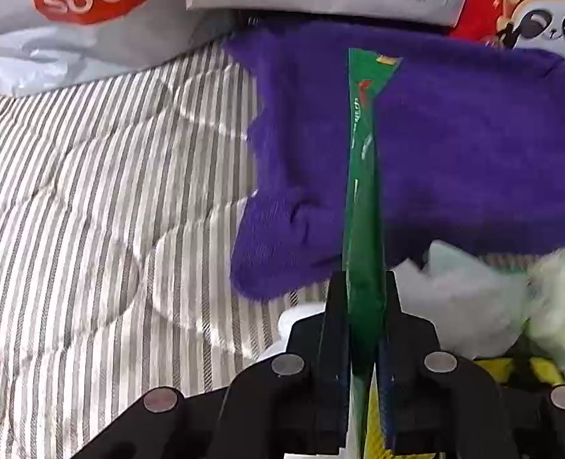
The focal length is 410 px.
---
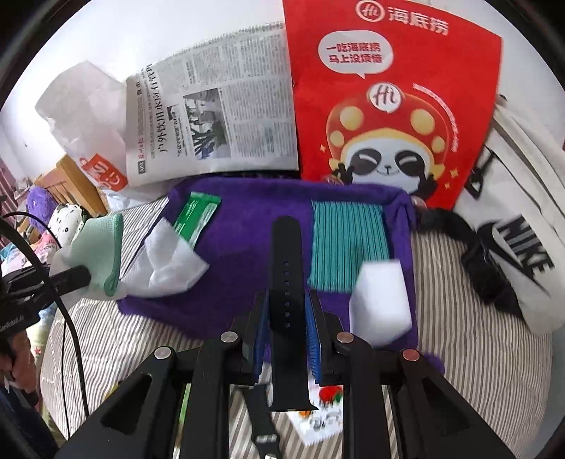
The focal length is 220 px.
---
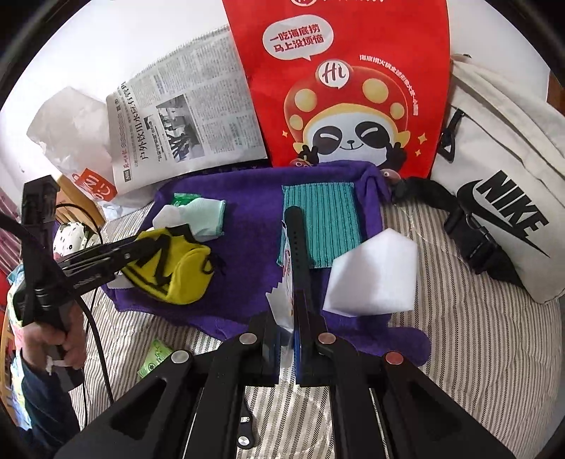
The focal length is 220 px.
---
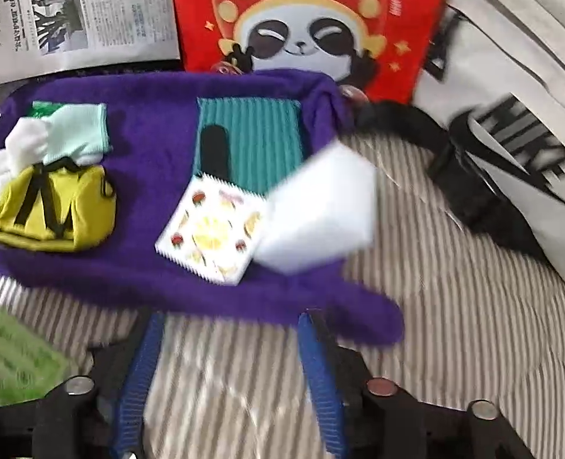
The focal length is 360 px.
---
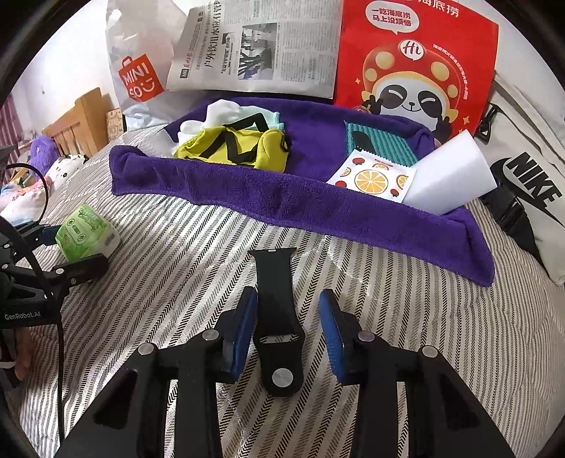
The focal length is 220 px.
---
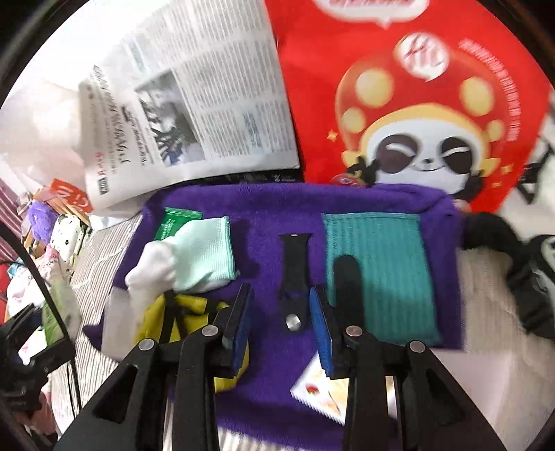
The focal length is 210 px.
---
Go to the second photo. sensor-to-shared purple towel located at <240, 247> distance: 10.5 inches.
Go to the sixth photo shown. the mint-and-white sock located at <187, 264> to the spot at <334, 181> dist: 6.2 inches.
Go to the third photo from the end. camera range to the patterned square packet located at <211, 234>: 9.3 inches.
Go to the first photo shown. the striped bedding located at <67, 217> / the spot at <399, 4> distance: 12.7 inches.
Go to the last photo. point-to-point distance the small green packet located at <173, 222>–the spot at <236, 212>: 3.3 inches.
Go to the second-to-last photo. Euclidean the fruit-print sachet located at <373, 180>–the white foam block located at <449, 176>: 2.6 inches.
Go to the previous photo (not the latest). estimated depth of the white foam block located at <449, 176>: 4.7 inches.
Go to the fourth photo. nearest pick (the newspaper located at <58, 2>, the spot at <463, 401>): The spot at <463, 401>.
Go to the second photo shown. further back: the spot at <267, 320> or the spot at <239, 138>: The spot at <239, 138>.
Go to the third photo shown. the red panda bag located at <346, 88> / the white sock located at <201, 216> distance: 9.4 inches.
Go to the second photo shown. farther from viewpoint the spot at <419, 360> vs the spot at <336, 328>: The spot at <336, 328>.
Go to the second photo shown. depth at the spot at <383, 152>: 8.7 inches.
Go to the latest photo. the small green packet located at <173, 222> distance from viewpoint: 9.3 inches.
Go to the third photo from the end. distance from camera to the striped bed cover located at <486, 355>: 8.7 inches.
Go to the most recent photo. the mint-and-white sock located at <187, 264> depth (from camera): 7.1 inches.
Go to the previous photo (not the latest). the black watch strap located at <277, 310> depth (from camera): 4.7 inches.
